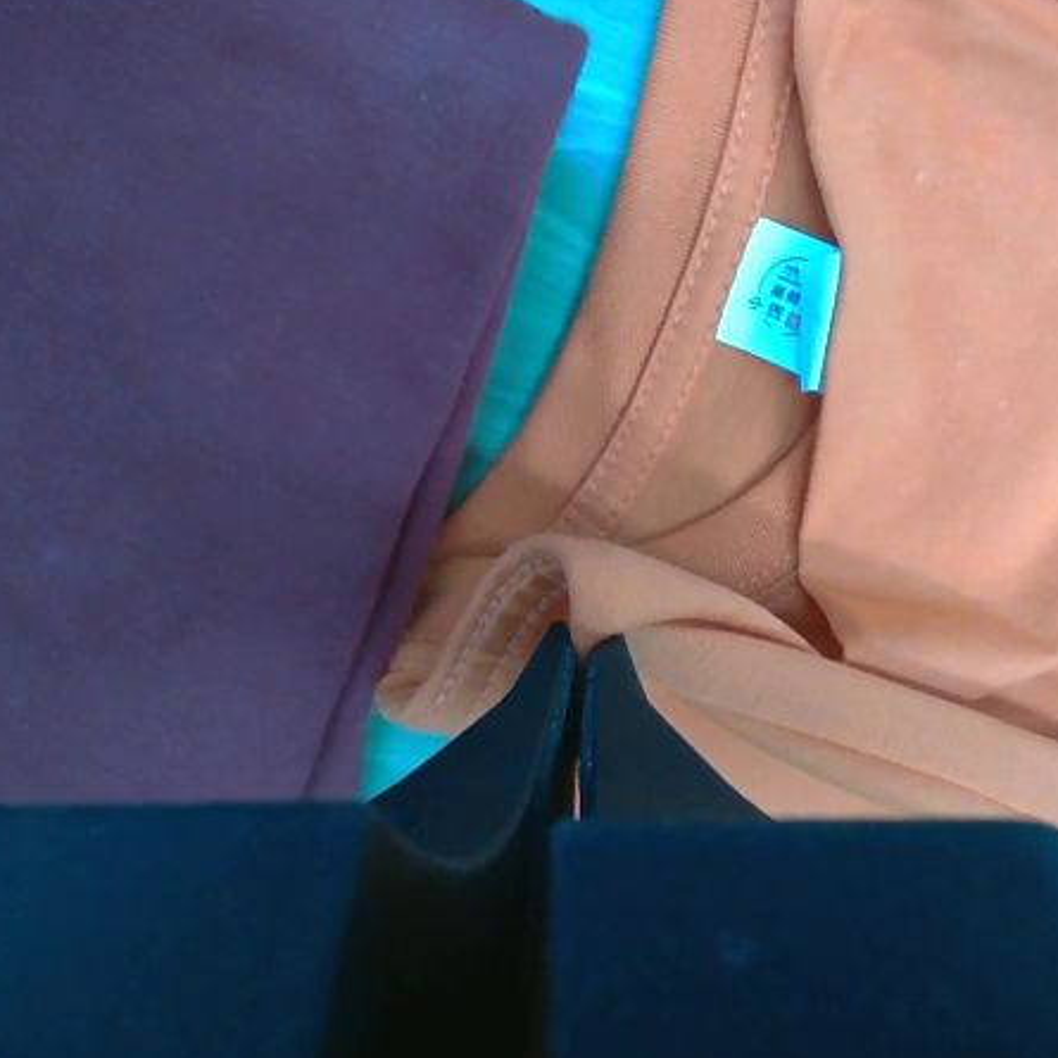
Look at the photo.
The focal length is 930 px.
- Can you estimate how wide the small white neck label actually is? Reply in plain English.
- The width across the small white neck label works out to 21mm.
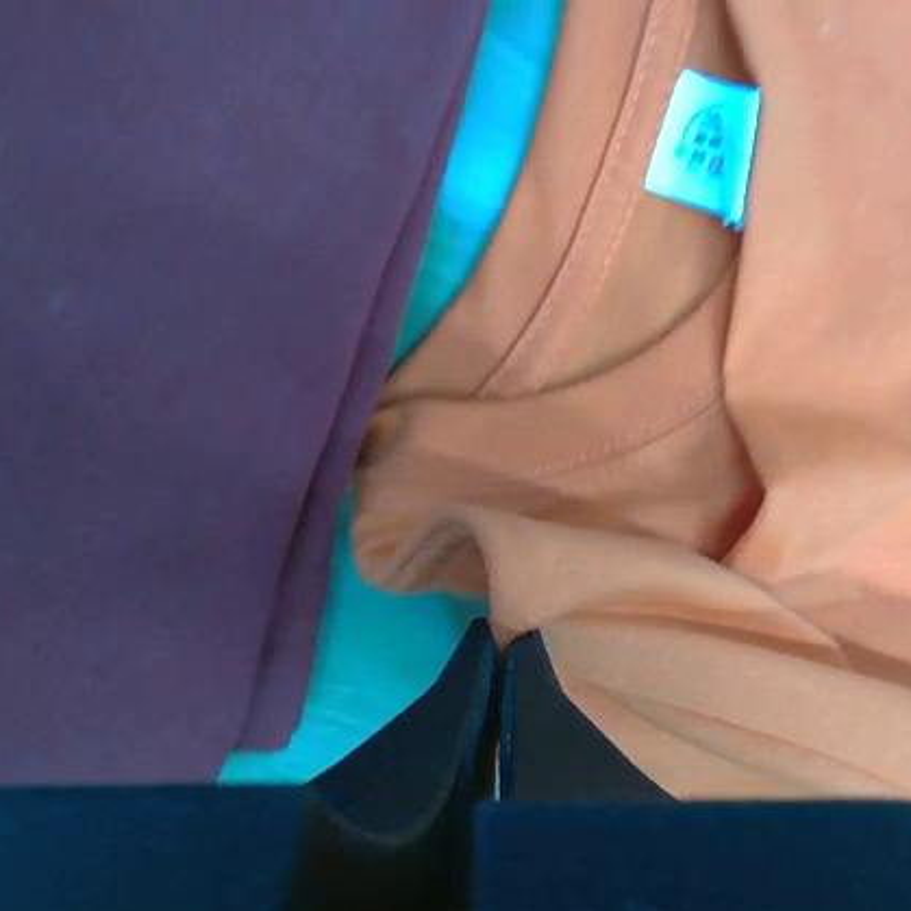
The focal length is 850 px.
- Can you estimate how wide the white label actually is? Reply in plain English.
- The width across the white label works out to 21mm.
